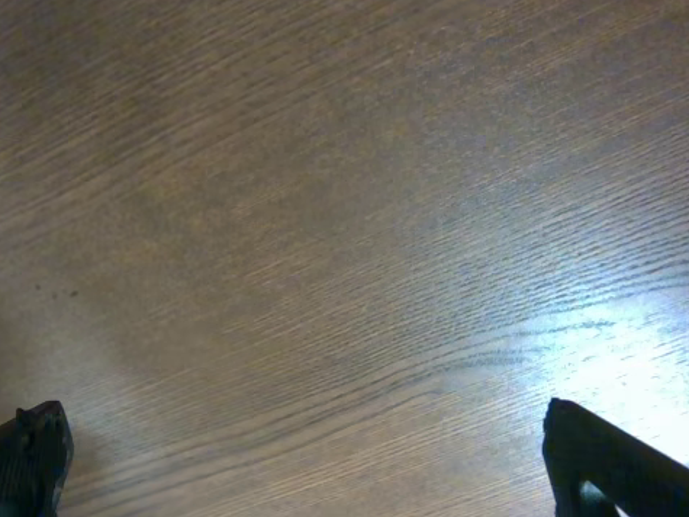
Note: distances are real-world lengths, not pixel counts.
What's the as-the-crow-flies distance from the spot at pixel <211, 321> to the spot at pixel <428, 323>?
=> ~115 millimetres
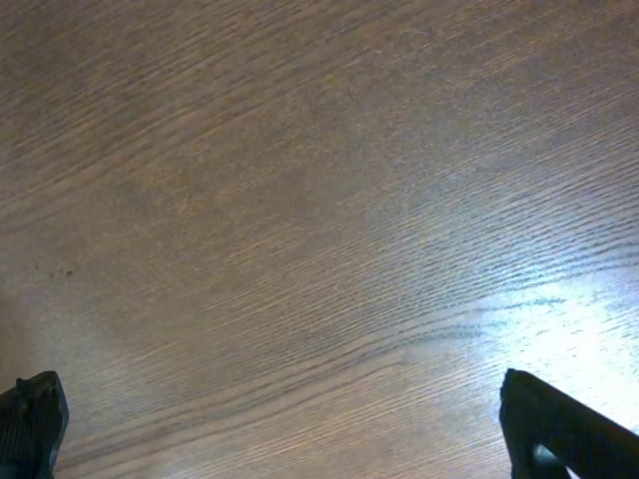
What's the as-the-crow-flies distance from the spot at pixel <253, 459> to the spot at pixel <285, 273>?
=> ~129 millimetres
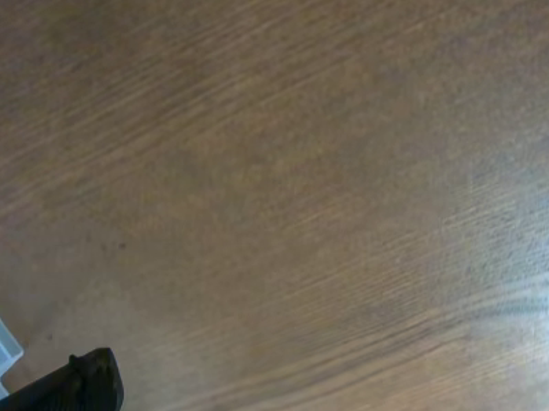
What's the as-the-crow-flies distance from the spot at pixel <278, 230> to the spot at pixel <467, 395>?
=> ~150 millimetres
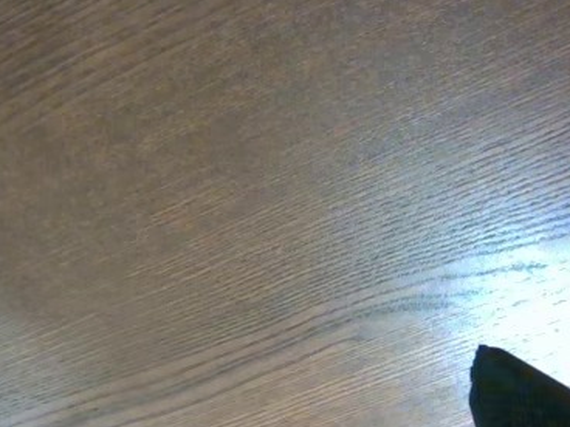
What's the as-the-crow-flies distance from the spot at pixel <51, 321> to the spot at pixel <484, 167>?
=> ~226 millimetres
